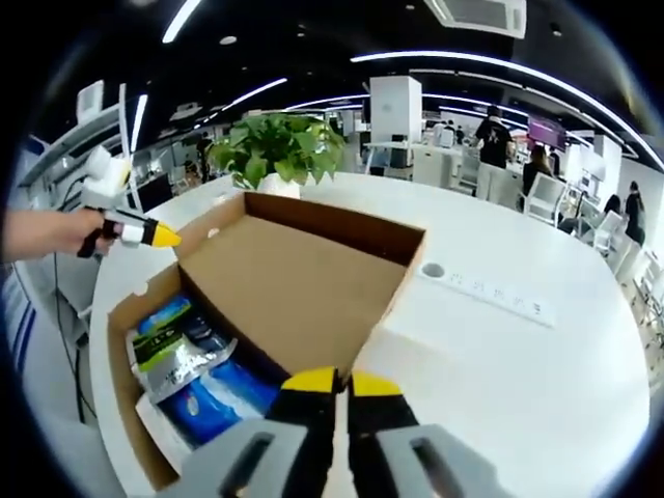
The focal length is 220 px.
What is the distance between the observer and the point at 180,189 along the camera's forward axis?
3672 millimetres

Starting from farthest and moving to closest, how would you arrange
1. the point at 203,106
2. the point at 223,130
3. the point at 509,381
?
the point at 223,130
the point at 203,106
the point at 509,381

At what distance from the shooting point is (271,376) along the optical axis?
162mm

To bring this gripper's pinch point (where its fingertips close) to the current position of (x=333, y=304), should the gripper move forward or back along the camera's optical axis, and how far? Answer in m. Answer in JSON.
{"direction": "forward", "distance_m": 0.050}

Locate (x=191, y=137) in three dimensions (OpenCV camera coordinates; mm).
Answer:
(-4349, -3765, 4376)

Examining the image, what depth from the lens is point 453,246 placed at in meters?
0.427

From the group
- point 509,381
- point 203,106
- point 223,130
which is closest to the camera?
point 509,381

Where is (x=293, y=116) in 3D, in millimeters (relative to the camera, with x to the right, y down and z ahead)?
(-120, -375, 441)

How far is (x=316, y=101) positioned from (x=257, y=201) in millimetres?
6815

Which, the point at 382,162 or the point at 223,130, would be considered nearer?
the point at 382,162

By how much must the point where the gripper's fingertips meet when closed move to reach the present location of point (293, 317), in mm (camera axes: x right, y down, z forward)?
(-50, -14, 42)

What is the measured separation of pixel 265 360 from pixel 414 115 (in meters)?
5.971

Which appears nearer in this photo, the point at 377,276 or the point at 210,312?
the point at 377,276

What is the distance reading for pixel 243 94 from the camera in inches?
157.17

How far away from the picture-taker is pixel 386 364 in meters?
0.227

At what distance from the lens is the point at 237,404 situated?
0.124 meters

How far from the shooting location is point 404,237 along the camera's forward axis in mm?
203

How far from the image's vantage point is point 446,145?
4.079 m

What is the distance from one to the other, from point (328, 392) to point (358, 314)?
0.087m

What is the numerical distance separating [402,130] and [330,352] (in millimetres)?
5642

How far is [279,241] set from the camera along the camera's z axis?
251mm

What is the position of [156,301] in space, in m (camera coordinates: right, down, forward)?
(-0.279, 0.051, 0.238)

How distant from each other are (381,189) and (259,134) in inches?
19.29

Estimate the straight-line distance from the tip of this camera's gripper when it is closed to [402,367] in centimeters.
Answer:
12.4

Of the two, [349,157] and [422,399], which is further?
[349,157]

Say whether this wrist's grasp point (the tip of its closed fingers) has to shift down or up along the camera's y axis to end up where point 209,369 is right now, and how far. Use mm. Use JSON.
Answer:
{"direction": "down", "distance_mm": 37}

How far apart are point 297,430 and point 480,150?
280.8 centimetres
